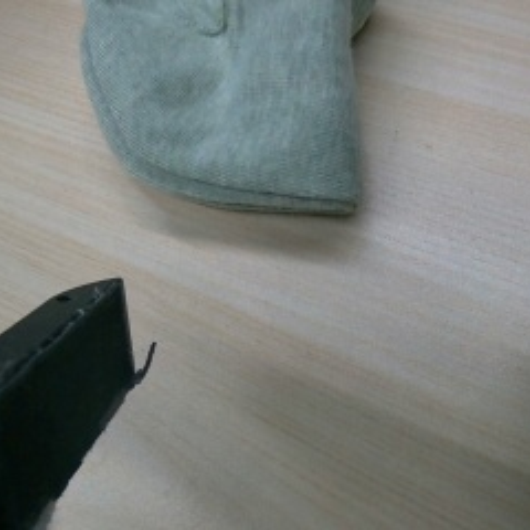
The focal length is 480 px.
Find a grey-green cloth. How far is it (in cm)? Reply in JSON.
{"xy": [221, 85], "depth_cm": 12.6}
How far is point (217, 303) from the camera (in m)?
0.132
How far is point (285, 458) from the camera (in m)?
0.117
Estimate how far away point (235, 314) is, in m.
0.131
